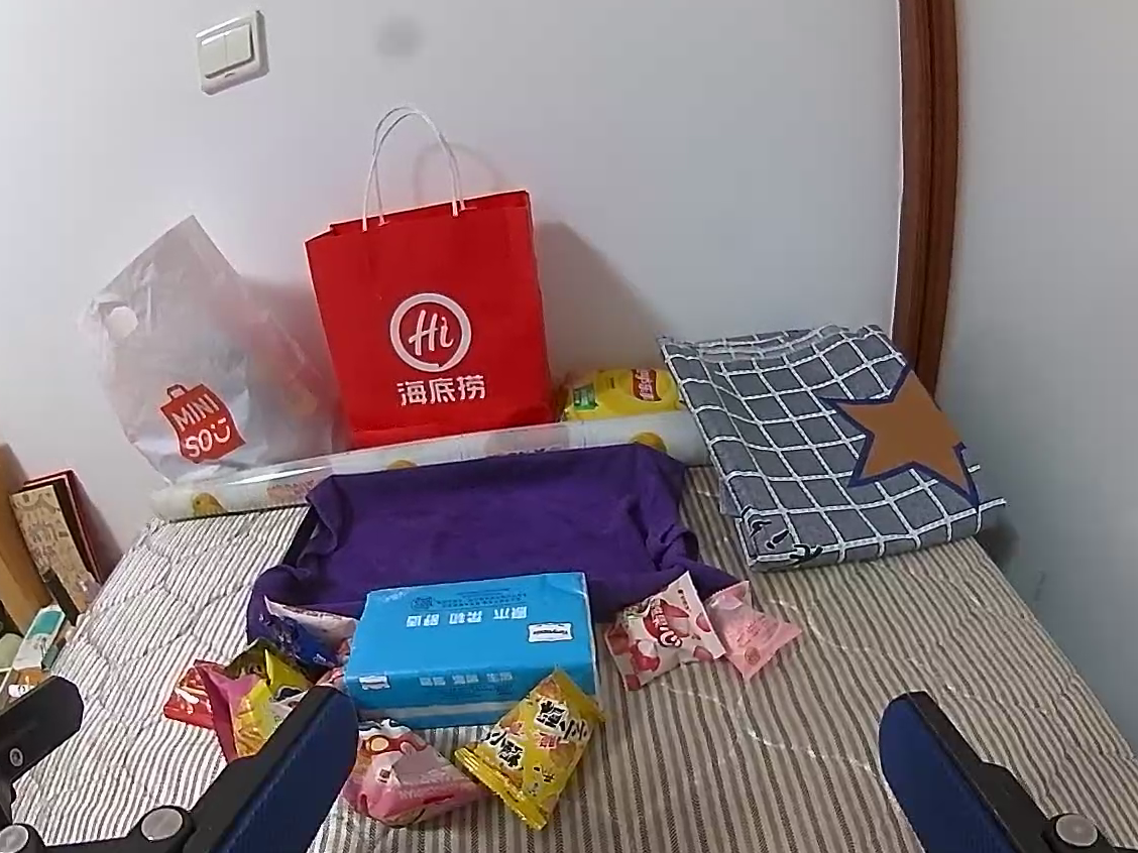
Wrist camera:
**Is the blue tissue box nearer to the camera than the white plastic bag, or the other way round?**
The blue tissue box.

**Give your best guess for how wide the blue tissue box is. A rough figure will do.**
9 cm.

